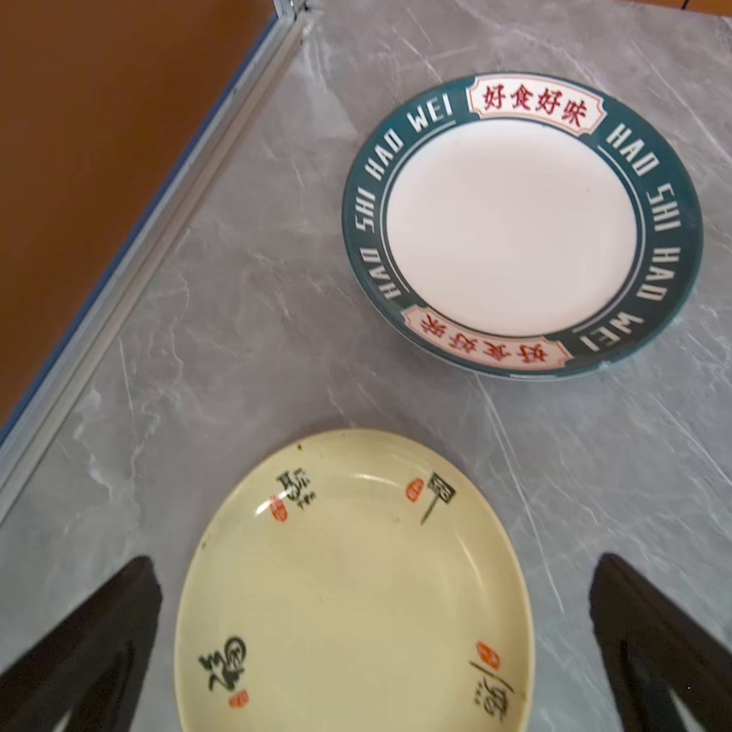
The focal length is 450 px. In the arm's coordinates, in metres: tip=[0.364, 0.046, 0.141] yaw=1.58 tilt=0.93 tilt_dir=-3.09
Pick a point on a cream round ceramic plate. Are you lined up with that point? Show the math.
Cream round ceramic plate: at (358, 620)
Going straight down, the gripper lands at: (392, 570)
Error right in the picture: about -0.016 m
Error up in the picture: about -0.019 m
Picture right, in the arm's axes = (cos(yaw), sin(yaw)) = (cos(1.58), sin(1.58)) = (-0.009, 1.000)
Picture up, in the arm's axes = (-sin(yaw), cos(yaw)) = (-1.000, -0.009)
Move = error right * picture right + error up * picture up = -0.016 * (-0.009, 1.000) + (-0.019) * (-1.000, -0.009) = (0.019, -0.016) m
Target = tip + move = (0.364, 0.046) + (0.019, -0.016) = (0.383, 0.030) m
Length of the move = sqrt(0.019^2 + (-0.016)^2) = 0.025 m
Lined up (within 0.02 m)? 0.025 >= 0.02, so no
